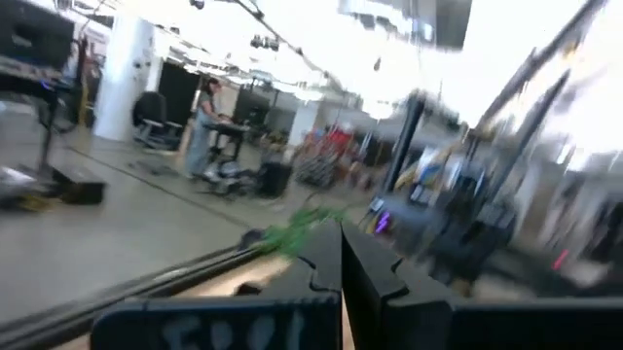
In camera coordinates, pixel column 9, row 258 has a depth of 64.9 in.
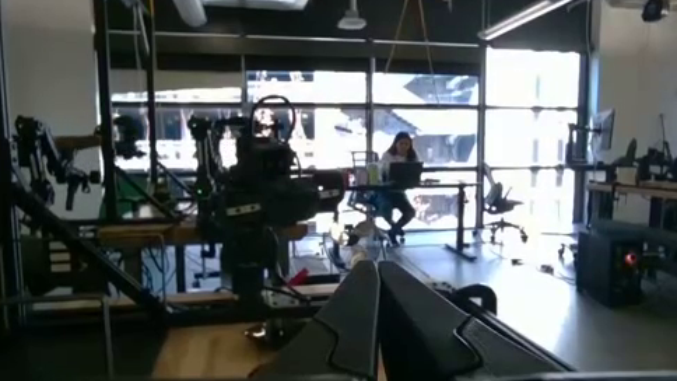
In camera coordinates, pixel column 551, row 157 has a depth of 194.9 in.
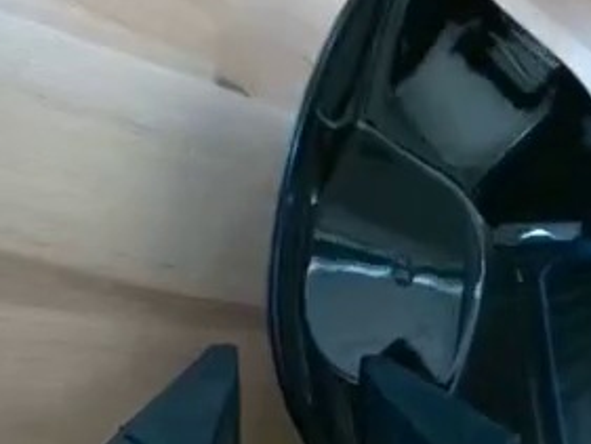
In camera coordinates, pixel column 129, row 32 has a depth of 4.5 in.
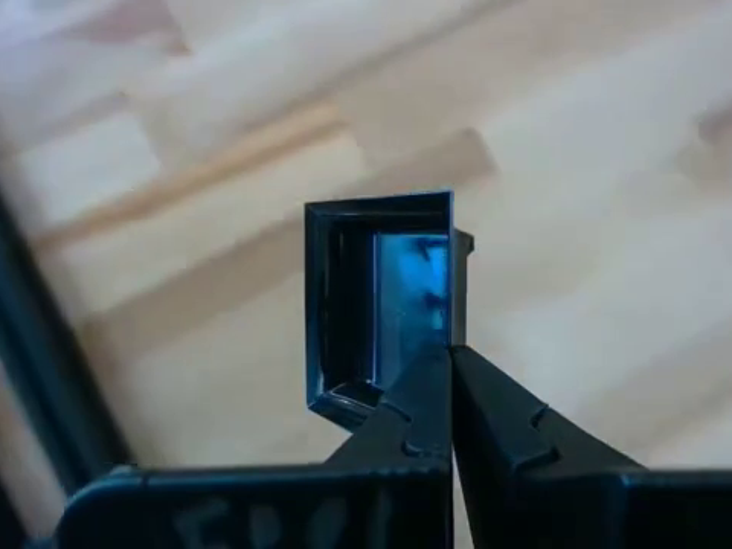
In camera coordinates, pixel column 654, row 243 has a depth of 8.6 in.
